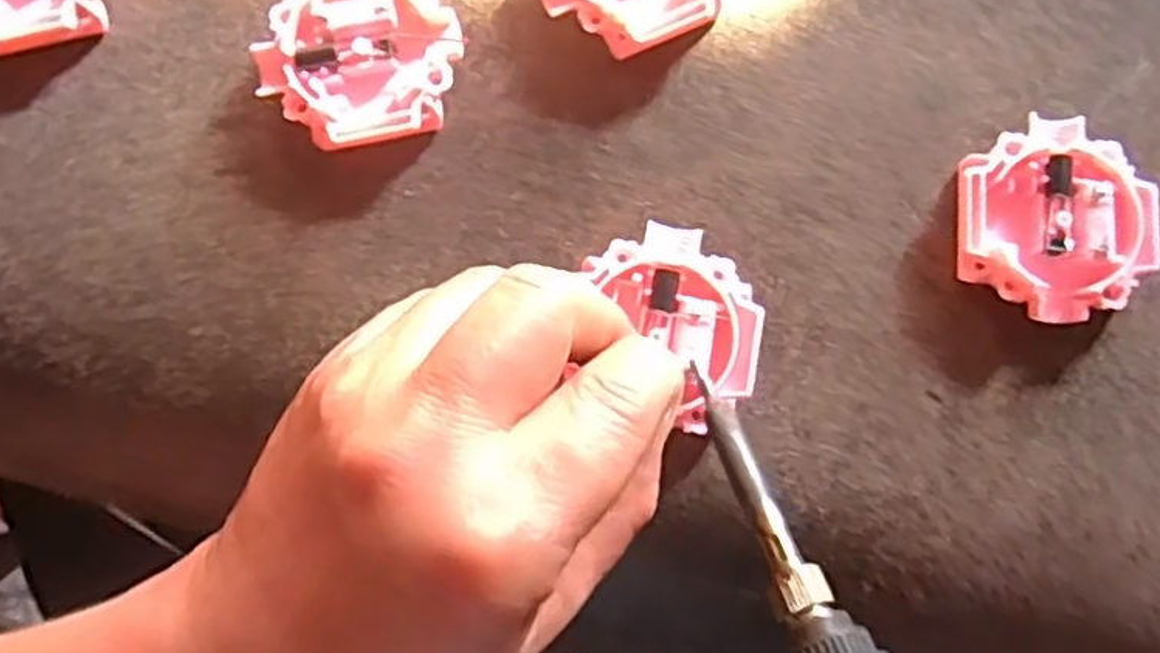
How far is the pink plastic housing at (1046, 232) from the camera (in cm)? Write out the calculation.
Endpoints: (1058, 118), (1058, 324)
True span ~ 5.7 cm
Span in pixels = 324 - 118 = 206 px
Focal length ~ 920 px
Distance = focal length * true span / span in pixels = 920 * 5.7 / 206 = 25.5 cm
